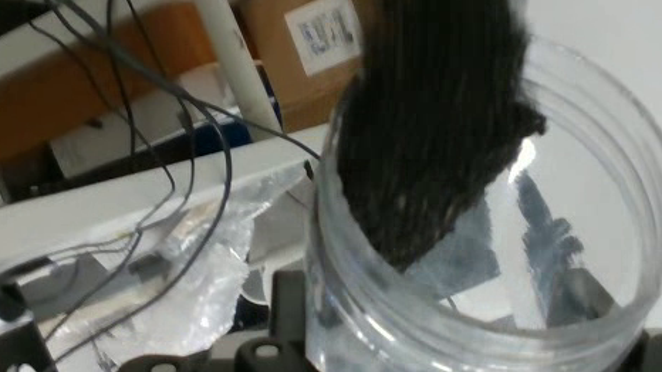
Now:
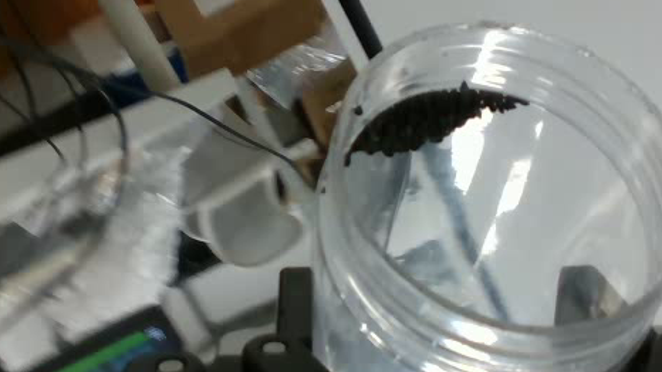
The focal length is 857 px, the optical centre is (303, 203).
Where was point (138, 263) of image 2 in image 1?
[199, 312]
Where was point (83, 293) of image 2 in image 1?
[141, 334]
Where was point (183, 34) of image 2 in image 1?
[285, 91]
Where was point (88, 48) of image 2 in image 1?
[194, 93]
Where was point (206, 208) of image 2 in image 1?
[270, 268]
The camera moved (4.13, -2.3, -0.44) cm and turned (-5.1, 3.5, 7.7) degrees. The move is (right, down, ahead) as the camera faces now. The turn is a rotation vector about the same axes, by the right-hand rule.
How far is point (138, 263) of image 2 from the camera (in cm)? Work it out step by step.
In image 1: (199, 312)
Lens distortion: small
Corrected for the turn = (199, 312) rotated by (5.1, -3.5, -7.7) degrees = (157, 252)
Disparity in x = 157 - 138 = 19 px
Pixels from centre = 157 - 303 = -146 px
Depth = (focal length × move right - pixels from centre × move ahead) / disparity = (857 × 4.13 - (-146) × (-0.44)) / 19 = (3539.41 - 64.24) / 19 = 3475.17 / 19 = 182.9 cm
